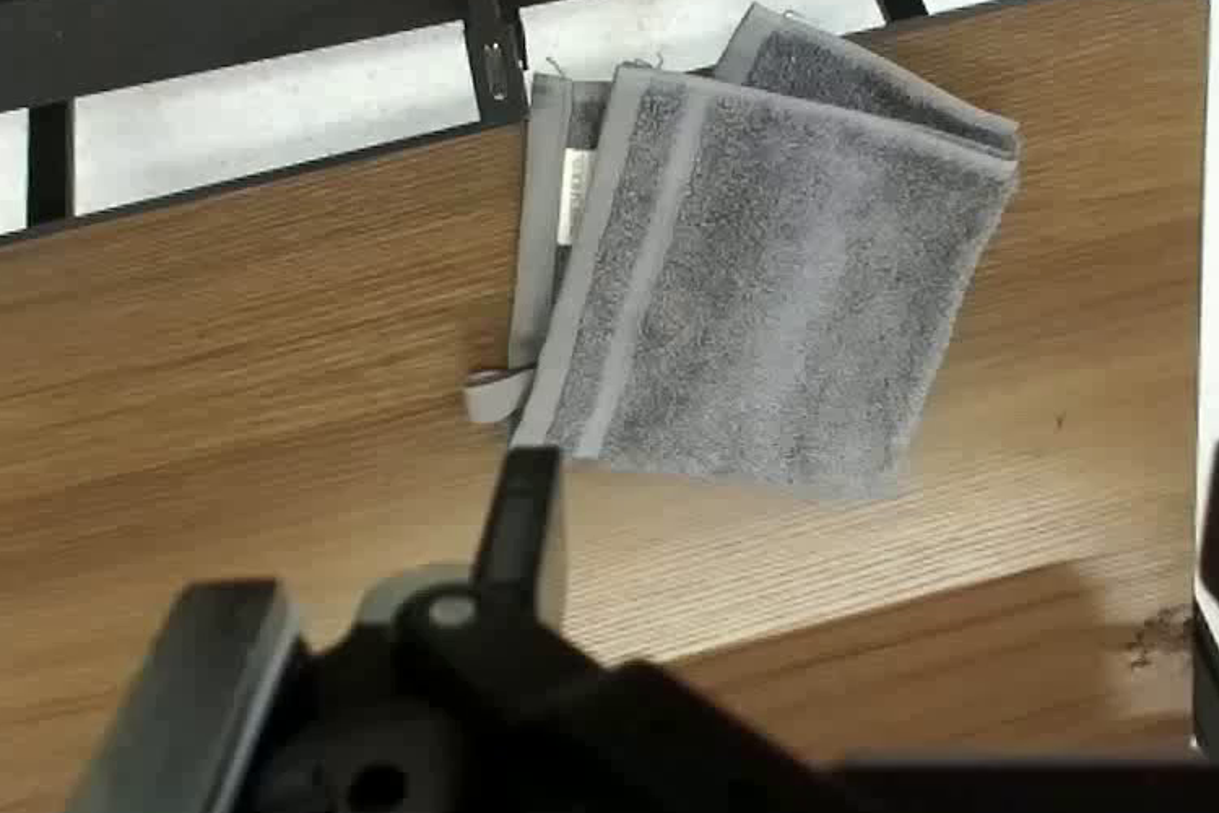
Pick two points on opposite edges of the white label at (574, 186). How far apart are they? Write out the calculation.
Actual size ~ 3.7 cm
Endpoints: (566, 244), (580, 150)
Size in pixels = sqrt((580 - 566)**2 + (244 - 150)**2) = 95 px
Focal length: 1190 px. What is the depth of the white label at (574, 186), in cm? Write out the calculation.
Depth = focal length * actual size / size in pixels = 1190 * 3.7 / 95 = 46.3 cm
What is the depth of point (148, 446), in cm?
49.3
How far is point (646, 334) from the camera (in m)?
0.46
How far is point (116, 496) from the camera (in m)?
0.50
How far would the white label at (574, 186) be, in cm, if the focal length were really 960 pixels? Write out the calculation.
Depth = focal length * actual size / size in pixels = 960 * 3.7 / 95 = 37.4 cm
